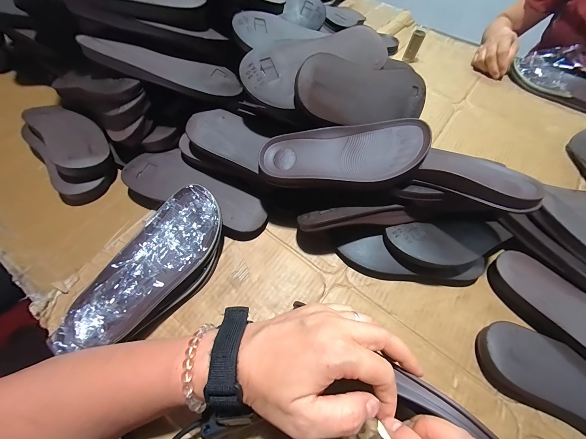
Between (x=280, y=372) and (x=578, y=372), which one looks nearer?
(x=280, y=372)

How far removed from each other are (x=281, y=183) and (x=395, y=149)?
0.15 m

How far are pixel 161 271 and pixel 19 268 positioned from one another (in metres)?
0.19

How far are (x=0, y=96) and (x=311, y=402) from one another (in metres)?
0.71

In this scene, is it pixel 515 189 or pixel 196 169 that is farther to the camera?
pixel 196 169

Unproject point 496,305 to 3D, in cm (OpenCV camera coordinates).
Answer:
(26.1, 11.0, 31.5)

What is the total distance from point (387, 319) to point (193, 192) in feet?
0.96

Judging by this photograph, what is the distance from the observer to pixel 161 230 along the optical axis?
0.30m

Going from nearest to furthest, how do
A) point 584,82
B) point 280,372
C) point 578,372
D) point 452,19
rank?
1. point 280,372
2. point 578,372
3. point 584,82
4. point 452,19

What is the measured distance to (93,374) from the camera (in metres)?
0.20

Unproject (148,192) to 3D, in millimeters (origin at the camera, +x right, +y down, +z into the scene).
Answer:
(-204, -39, 347)

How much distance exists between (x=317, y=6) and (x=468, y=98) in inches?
14.51

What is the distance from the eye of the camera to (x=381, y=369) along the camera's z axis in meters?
0.17

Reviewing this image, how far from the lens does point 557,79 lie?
53.8cm

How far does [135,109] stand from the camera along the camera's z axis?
0.33 m

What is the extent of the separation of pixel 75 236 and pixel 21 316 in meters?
0.55

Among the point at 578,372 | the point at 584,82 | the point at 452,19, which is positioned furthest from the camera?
the point at 452,19

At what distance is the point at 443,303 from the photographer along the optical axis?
1.035 feet

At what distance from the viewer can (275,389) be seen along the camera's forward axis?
164mm

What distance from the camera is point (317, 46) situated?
320mm

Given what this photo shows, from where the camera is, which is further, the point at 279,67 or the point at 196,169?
the point at 196,169

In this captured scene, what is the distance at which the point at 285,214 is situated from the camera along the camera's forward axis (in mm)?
362

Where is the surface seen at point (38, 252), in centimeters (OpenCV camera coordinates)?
(-32.9, 4.2, 31.9)
